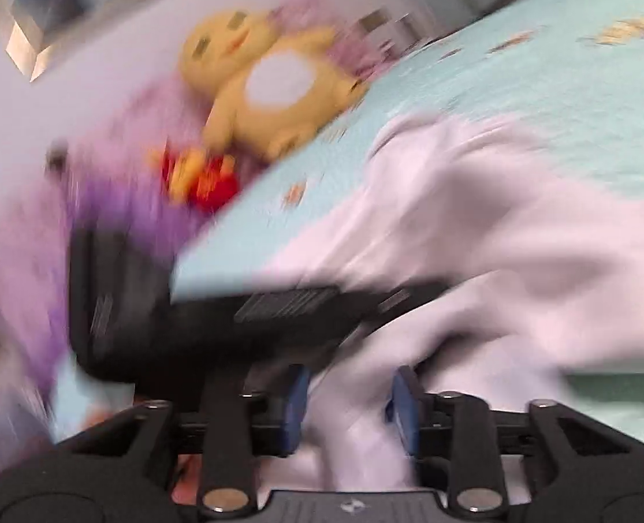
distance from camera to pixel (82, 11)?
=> It's 136.1 cm away.
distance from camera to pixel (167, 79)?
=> It's 141.4 cm away.
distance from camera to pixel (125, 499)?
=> It's 5.2 cm away.
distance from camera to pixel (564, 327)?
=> It's 12.0 cm away.
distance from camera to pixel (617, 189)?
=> It's 17.3 cm away.
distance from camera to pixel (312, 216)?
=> It's 51.5 cm away.
